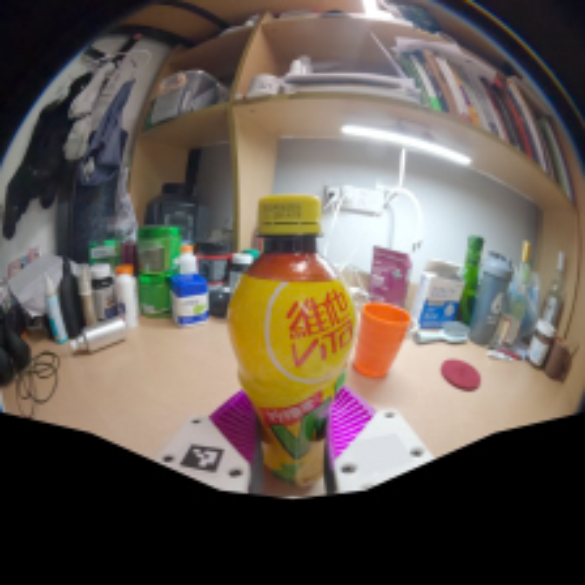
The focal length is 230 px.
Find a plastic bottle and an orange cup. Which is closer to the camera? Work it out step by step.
Plastic bottle: pixel (296, 353), depth ≈ 7.7 cm
Orange cup: pixel (382, 338), depth ≈ 27.9 cm
Depths: 7.7 < 27.9
Answer: plastic bottle
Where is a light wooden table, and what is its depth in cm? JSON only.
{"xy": [144, 393], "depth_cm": 21.0}
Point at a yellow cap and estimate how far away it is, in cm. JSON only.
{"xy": [288, 215], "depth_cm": 7.9}
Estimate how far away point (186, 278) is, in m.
0.375
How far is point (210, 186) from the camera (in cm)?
82.3
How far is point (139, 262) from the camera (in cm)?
35.5
